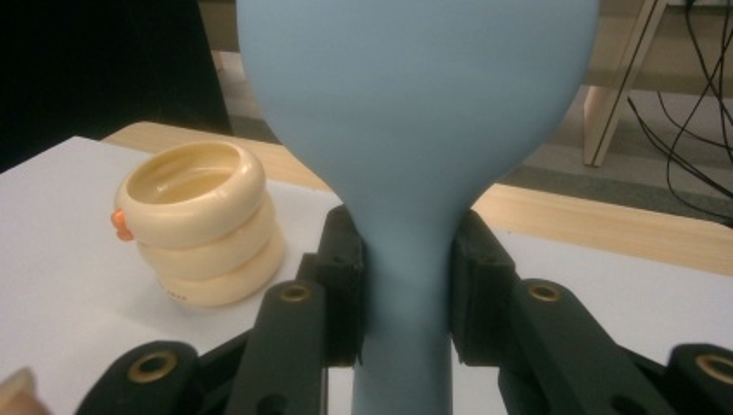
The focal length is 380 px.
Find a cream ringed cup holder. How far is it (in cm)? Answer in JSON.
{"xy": [194, 208], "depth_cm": 23.6}
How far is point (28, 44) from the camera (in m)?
0.83
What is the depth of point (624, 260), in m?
0.30
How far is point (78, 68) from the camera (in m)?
0.93
